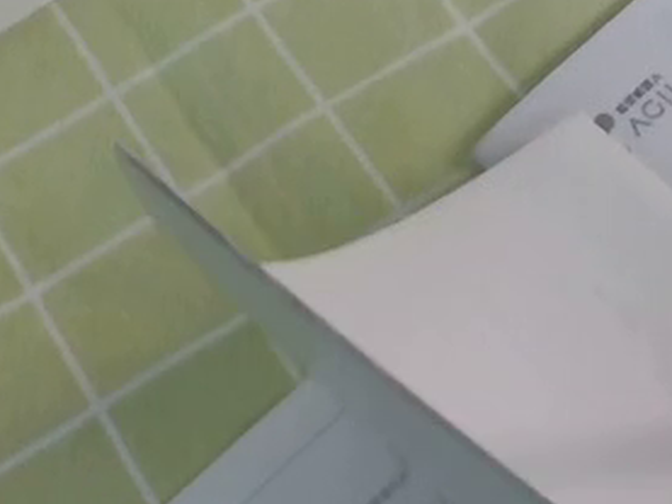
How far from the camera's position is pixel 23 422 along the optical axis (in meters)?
0.421

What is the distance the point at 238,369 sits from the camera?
0.420 metres

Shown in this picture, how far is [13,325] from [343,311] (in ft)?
0.324

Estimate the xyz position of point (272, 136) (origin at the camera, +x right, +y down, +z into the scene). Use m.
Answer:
(-0.020, -0.036, 0.456)

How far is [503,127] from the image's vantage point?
1.459 ft

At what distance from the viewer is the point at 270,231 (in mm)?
440

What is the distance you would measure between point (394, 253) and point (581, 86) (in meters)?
0.079

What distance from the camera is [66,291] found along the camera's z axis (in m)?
0.438

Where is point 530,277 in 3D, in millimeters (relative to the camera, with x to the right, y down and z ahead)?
(56, 7, 419)

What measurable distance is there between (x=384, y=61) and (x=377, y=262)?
73 mm

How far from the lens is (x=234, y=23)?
478 millimetres

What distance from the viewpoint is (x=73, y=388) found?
423 mm

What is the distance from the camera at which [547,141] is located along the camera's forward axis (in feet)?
1.442

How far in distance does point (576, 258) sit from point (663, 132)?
0.050 metres
